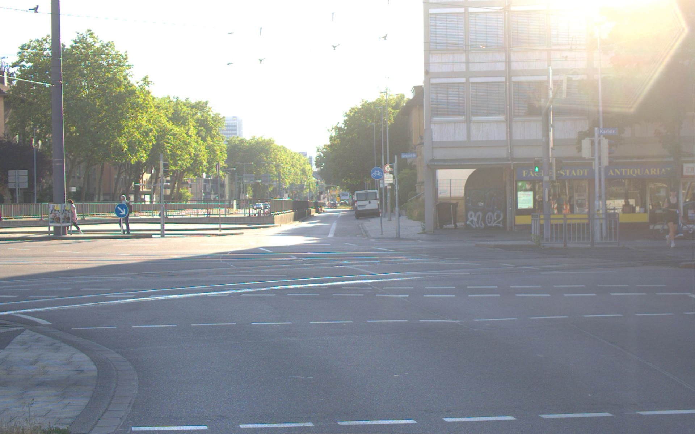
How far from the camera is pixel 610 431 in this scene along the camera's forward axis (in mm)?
8111

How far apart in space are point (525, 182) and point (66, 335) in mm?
42543

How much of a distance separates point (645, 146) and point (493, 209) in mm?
7827

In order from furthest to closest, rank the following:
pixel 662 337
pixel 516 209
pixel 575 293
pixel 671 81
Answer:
pixel 516 209 → pixel 671 81 → pixel 575 293 → pixel 662 337

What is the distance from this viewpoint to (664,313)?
52.7 feet

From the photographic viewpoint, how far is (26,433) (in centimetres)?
714

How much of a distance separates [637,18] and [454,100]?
9476 mm

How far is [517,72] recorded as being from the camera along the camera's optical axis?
5494 cm

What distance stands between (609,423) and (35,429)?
3811 millimetres

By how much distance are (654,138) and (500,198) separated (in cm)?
778

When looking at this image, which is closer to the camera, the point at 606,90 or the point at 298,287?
the point at 298,287

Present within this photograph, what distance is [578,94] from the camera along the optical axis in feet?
148

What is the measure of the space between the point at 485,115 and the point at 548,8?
5.41 metres

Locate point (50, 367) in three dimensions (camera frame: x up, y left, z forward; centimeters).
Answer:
(-139, 266, 1117)

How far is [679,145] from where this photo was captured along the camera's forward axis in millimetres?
50143

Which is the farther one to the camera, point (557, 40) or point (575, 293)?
point (557, 40)

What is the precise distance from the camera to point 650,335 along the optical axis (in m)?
13.6

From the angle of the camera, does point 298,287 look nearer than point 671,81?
Yes

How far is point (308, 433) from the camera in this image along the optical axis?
8.05m

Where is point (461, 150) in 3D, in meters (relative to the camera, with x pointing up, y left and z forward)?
(2.75, -5.19, 55.25)

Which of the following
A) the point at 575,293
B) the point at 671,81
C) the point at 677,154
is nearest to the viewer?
the point at 575,293

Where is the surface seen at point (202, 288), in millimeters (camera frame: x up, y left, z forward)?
(-1268, 2394, 20754)

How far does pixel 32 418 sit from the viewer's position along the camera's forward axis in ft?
27.8
